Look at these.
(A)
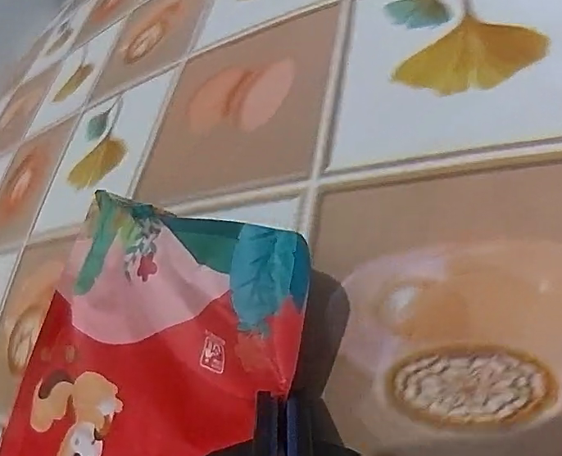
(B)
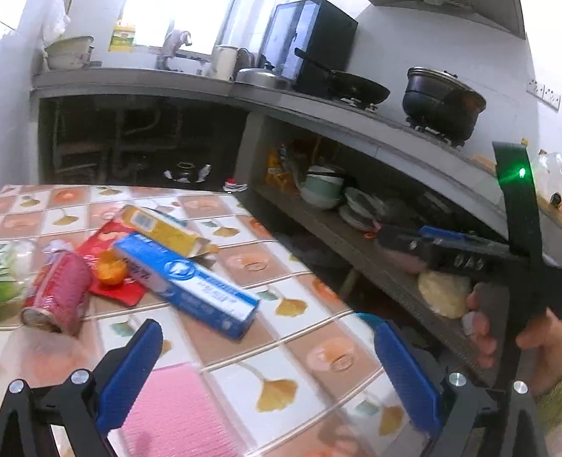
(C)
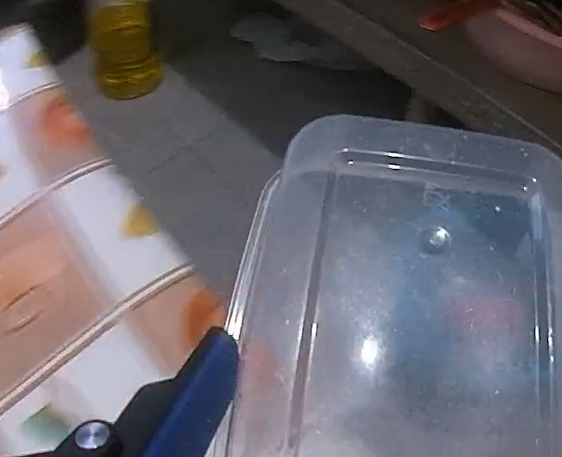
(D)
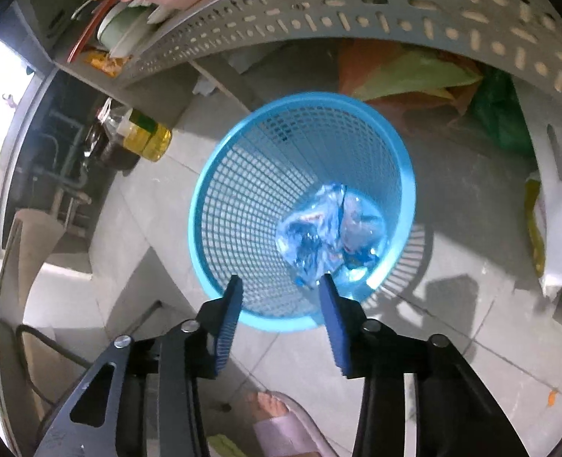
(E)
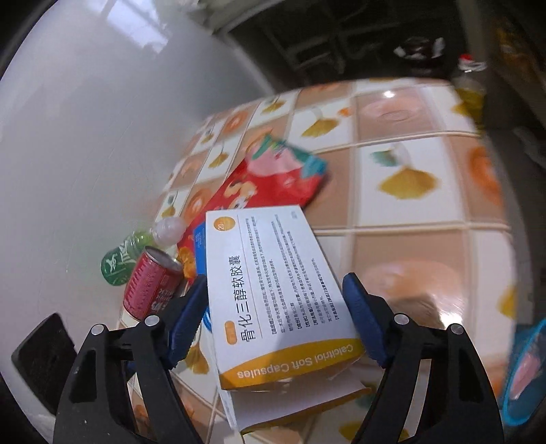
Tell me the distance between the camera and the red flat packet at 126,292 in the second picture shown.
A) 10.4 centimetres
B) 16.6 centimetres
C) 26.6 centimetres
C)

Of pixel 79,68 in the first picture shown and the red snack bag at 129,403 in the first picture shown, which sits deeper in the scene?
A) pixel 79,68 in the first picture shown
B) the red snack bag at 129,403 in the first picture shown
A)

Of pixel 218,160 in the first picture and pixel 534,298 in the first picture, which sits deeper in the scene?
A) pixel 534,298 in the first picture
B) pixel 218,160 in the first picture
B)

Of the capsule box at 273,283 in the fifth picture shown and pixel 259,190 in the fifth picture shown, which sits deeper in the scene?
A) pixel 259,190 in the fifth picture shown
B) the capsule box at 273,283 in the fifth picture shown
A)

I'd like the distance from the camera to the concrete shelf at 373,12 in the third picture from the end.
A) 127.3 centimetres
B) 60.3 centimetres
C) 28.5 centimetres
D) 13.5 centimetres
B)

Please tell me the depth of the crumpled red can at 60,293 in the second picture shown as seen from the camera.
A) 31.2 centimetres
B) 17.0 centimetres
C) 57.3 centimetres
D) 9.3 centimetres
B)

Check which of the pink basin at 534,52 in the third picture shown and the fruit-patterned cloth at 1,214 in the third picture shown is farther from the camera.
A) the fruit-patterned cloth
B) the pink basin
B)

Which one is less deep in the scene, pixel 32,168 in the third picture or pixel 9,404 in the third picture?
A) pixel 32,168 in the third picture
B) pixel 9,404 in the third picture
B)

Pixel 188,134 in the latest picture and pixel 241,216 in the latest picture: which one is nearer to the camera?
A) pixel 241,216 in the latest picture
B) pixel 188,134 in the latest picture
A)

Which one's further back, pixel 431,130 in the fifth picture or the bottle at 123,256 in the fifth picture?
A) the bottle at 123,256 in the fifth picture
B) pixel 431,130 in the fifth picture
A)

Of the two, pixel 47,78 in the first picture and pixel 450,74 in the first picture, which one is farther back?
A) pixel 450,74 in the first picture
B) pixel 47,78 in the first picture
B)

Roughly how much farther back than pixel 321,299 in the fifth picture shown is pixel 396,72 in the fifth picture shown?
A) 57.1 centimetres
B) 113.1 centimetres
A)

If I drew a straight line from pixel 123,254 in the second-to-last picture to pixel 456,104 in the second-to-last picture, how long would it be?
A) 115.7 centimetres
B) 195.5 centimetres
A)

